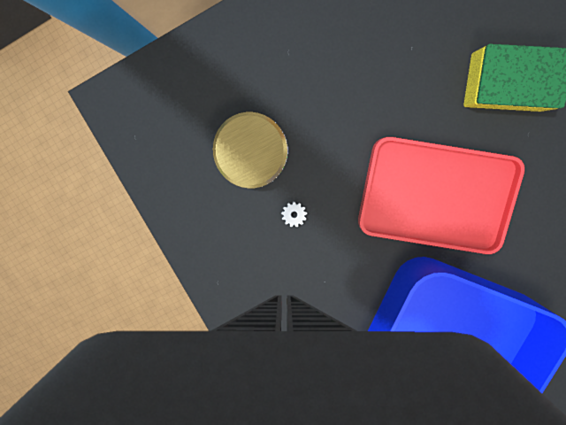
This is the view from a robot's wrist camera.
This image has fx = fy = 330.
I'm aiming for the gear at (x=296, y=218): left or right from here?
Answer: right
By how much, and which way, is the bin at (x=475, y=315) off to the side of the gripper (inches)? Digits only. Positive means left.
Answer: -9.9
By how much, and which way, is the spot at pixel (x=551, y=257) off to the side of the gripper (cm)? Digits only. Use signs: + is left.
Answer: -33.8
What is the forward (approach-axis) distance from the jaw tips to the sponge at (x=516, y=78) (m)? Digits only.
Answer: 0.223
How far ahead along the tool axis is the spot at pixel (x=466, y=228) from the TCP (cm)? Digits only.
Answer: 25.5
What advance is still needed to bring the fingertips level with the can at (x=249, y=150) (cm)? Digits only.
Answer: 23.0
